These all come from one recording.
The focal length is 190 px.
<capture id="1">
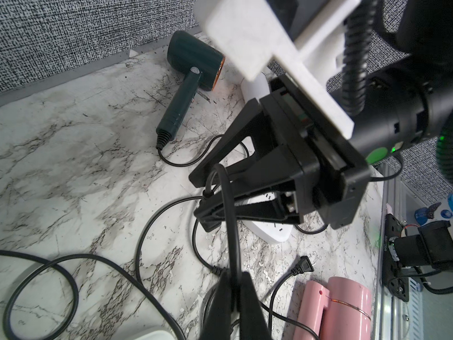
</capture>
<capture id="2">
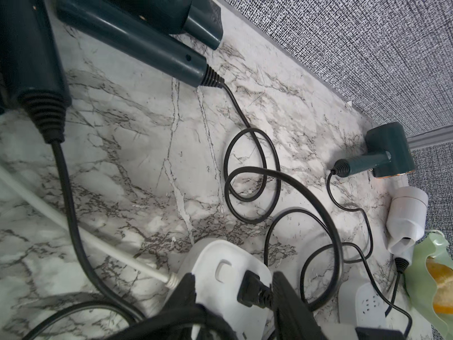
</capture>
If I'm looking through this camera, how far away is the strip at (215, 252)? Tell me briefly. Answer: Roughly 142mm.
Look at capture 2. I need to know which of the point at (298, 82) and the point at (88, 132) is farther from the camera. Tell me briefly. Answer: The point at (298, 82) is the more distant one.
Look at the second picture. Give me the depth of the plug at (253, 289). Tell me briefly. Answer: The plug at (253, 289) sits about 139mm away.
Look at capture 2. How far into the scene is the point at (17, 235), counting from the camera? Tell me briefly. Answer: 128mm or so.
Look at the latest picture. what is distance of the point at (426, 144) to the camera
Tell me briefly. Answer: The point at (426, 144) sits about 618mm away.
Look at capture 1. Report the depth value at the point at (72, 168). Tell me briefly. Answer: Approximately 272mm.
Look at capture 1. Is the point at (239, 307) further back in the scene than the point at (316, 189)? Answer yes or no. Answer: No
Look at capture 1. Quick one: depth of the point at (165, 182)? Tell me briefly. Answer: The camera is 317mm from the point at (165, 182).
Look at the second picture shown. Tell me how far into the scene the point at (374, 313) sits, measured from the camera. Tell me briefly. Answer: Roughly 292mm.
